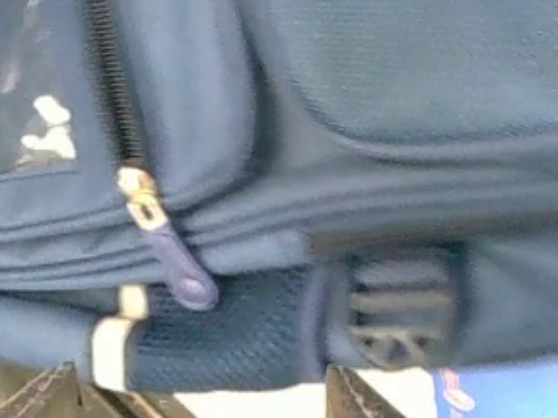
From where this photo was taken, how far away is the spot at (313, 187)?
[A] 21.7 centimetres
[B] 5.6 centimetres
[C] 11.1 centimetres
A
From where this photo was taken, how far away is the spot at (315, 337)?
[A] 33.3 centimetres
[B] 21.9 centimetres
B
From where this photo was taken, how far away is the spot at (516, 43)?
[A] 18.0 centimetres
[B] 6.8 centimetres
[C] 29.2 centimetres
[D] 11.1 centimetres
A
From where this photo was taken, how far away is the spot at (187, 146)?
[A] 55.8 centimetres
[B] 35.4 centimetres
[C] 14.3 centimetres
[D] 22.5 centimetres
D
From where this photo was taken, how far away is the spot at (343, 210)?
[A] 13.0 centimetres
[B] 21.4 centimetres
B
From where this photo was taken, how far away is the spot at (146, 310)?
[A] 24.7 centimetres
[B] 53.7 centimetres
A
